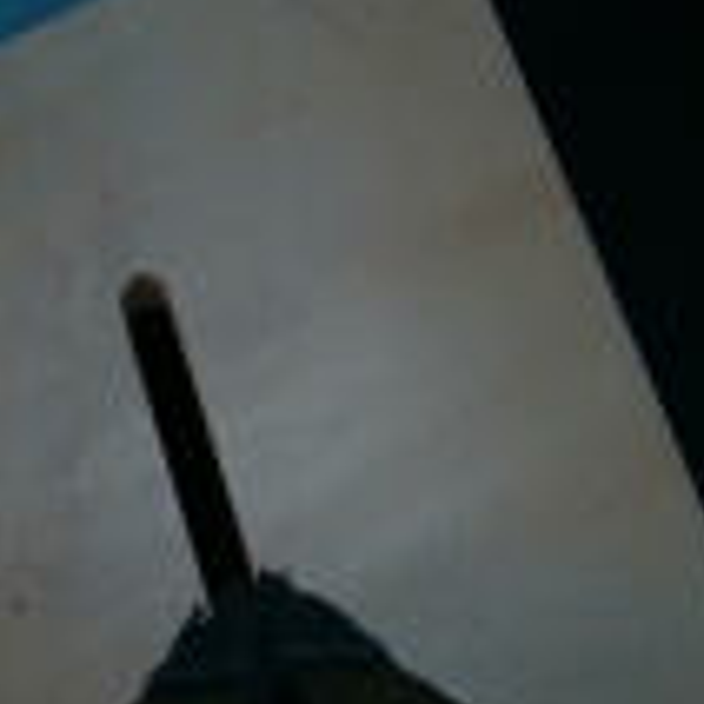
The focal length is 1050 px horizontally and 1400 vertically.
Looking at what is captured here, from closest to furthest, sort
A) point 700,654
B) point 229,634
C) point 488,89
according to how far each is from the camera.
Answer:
point 229,634
point 700,654
point 488,89

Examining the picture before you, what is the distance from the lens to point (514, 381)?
0.576 feet

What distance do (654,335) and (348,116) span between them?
136 mm

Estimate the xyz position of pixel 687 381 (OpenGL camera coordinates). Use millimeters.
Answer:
(88, -7, -290)

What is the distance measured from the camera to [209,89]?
0.619 ft

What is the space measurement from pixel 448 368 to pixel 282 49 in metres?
0.053

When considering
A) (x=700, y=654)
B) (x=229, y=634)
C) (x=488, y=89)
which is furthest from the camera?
(x=488, y=89)

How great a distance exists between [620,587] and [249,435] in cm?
6.1

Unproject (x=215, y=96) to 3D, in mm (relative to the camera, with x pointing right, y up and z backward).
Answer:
(-24, 34, -188)

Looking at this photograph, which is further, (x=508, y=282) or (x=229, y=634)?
(x=508, y=282)

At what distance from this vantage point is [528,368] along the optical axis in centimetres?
17.6

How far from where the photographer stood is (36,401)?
0.171 metres

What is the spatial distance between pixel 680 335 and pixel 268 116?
0.491ft

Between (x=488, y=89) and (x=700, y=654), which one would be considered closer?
(x=700, y=654)

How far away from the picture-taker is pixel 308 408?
0.567ft

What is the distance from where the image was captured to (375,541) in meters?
0.167

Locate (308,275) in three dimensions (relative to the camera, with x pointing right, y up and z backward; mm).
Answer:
(-8, 10, -180)

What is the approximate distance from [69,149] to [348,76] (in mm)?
50

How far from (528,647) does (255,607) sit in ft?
0.176

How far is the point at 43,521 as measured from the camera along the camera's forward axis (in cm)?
16.5

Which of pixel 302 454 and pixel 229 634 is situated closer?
pixel 229 634

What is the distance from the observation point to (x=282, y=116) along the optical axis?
188 millimetres

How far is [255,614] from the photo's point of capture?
12.6 cm
